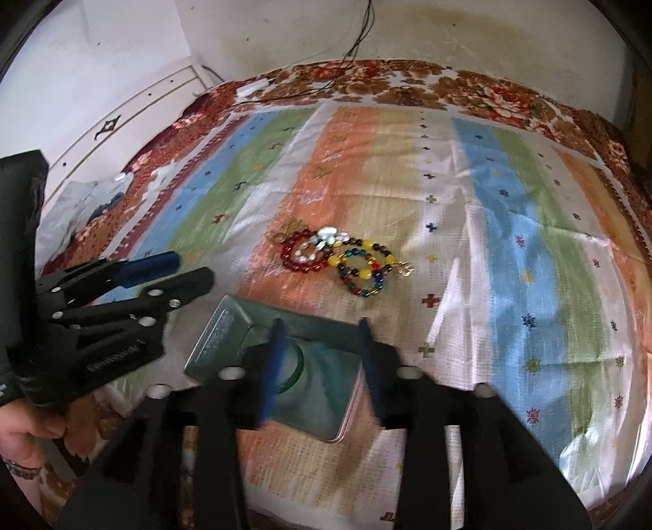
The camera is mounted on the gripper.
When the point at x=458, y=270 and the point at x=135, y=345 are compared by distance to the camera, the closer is the point at x=135, y=345.
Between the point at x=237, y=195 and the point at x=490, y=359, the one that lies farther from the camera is the point at x=237, y=195.
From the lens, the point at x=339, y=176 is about 16.1 inches away.
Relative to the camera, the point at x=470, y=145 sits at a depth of 17.0 inches.
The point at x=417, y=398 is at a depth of 2.6 inches.
